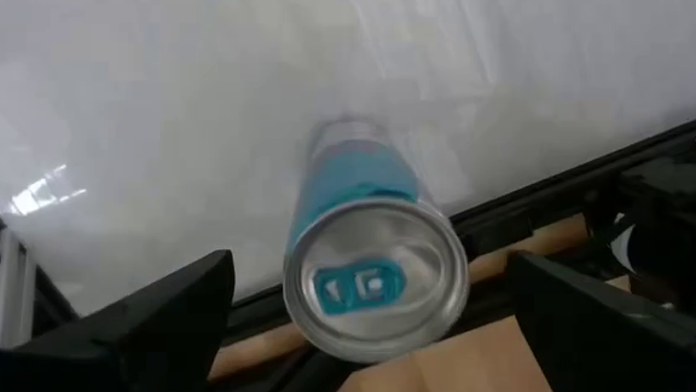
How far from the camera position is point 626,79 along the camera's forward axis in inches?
8.85

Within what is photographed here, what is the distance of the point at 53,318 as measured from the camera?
0.247 metres

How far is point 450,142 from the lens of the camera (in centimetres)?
23.3

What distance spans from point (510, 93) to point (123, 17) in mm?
214

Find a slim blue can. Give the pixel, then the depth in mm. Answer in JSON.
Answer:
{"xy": [371, 275], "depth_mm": 109}

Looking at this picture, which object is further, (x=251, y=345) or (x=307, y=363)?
(x=251, y=345)

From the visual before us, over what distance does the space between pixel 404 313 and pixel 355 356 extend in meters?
0.020

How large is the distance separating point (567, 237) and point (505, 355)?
0.100 m

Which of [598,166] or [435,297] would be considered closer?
[435,297]

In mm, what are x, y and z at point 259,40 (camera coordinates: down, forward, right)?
(-83, 210, -48)

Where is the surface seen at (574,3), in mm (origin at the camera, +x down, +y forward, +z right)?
(-102, 210, 120)

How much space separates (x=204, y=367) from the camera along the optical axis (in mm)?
83

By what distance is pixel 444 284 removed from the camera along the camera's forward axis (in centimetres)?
11.1

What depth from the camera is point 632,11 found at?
213mm

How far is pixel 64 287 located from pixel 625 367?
1.002 ft

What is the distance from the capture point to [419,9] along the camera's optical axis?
208 mm

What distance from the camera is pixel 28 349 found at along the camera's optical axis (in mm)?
52

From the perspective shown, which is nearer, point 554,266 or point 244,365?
point 554,266
